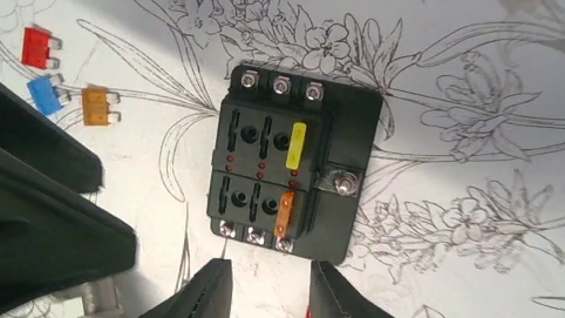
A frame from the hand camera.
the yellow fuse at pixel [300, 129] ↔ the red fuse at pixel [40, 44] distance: 148 mm.
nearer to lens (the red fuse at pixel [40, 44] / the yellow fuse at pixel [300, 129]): The yellow fuse.
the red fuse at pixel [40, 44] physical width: 18 mm.
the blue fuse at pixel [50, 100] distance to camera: 242 mm.
